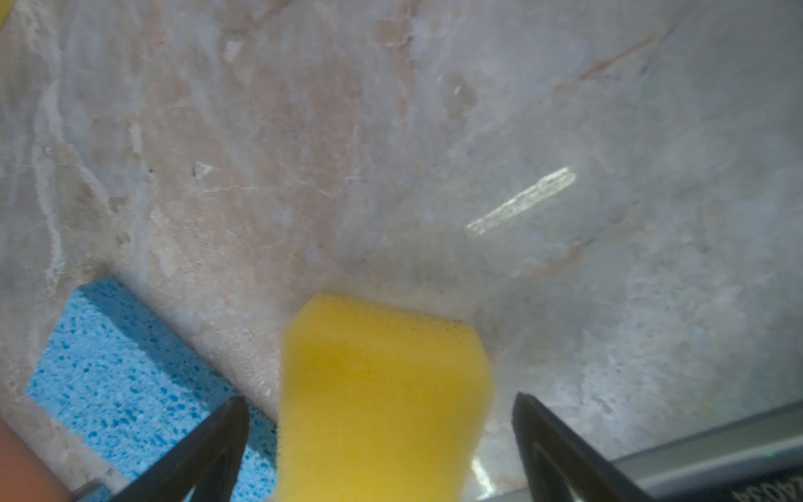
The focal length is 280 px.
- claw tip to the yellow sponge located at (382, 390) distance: 1 centimeter.
